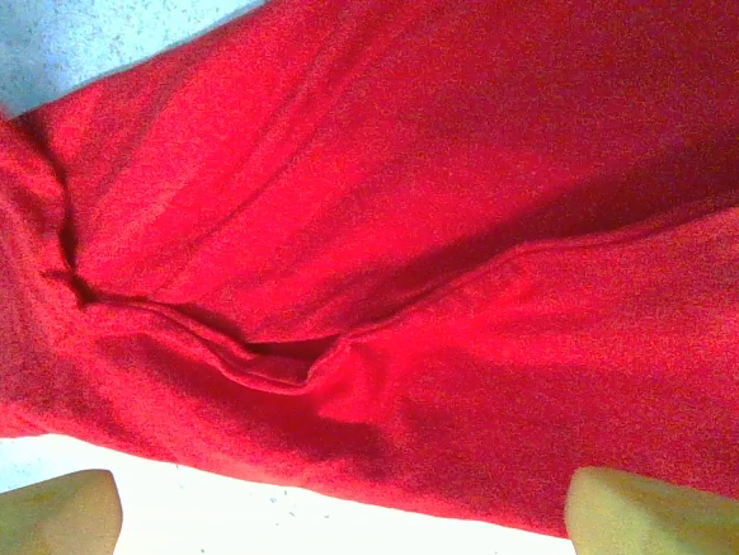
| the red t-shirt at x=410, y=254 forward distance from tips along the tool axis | 98 millimeters. |
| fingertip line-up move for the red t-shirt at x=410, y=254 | Right: 25 millimeters, up: 12 millimeters. |
